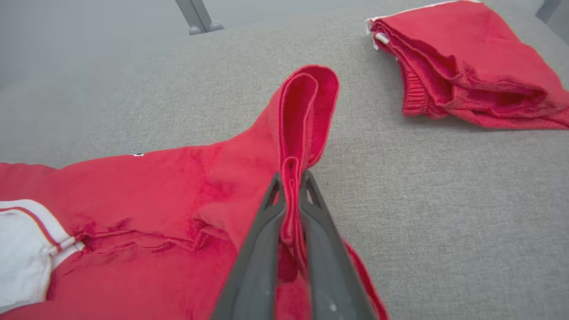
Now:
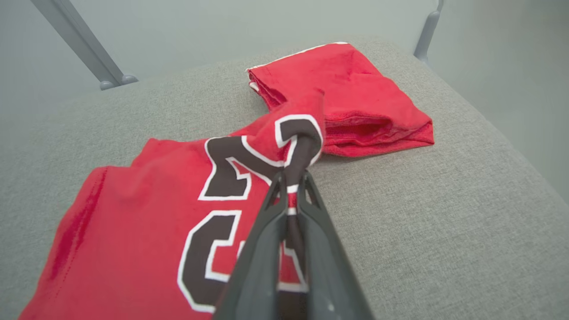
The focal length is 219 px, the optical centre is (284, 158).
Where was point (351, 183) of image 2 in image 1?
[477, 154]
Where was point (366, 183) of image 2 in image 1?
[493, 157]
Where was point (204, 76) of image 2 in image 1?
[310, 25]
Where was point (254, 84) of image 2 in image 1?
[383, 35]
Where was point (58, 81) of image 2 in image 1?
[153, 22]
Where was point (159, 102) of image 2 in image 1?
[268, 47]
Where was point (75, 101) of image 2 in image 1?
[184, 39]
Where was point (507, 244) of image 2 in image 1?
out of view
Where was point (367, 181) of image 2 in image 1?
[495, 154]
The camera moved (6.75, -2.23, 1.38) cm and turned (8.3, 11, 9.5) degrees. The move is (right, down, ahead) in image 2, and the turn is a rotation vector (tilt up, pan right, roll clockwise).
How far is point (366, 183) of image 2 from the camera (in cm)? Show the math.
Match in image 1: (493, 157)
Lens distortion: too large to triangulate
Depth ≈ 20.1 cm
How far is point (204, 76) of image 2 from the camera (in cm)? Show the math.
Match in image 1: (310, 25)
Lens distortion: small
Without the rotation = (310, 25) rotated by (-8.3, -11, -9.5) degrees = (249, 66)
Shift in x = 249 − 204 = 45 px
Pixels from centre = 249 − 284 = -35 px
Depth = (focal length × move right − pixels from centre × move ahead) ÷ shift = (219 × 6.75 − (-35) × 1.38) ÷ 45 = (1478.25 − (-48.3)) ÷ 45 = 1526.55 ÷ 45 = 33.9 cm
